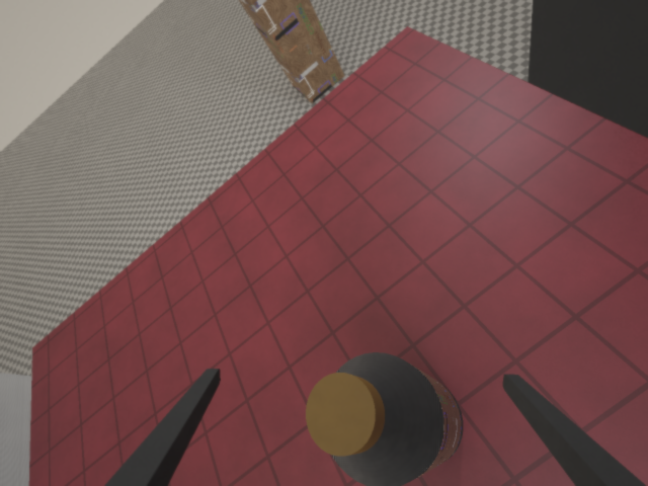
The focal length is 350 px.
Say the depth of the bottle at (404, 417). No need to be exact.
15 cm
what's the real distance the bottle at (404, 417) to point (209, 209)
No need to be exact.
40 cm
Range to point (173, 292)? No need to be exact.
44 cm
